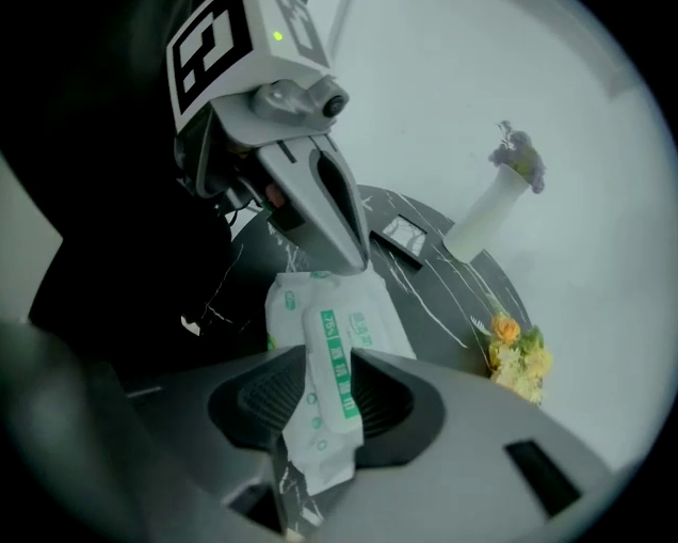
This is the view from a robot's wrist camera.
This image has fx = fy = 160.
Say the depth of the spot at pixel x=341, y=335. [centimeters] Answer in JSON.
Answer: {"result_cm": 11.9}
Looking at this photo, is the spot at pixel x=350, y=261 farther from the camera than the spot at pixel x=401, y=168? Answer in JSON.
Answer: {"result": false}
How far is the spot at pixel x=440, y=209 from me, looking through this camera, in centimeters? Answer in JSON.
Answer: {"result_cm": 53.3}
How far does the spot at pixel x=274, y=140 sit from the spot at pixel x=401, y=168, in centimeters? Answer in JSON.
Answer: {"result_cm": 56.3}
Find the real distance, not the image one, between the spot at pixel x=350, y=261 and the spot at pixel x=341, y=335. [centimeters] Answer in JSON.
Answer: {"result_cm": 5.7}
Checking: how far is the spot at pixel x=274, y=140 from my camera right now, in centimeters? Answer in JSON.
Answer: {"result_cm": 7.5}
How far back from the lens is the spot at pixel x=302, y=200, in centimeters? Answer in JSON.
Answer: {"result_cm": 9.3}
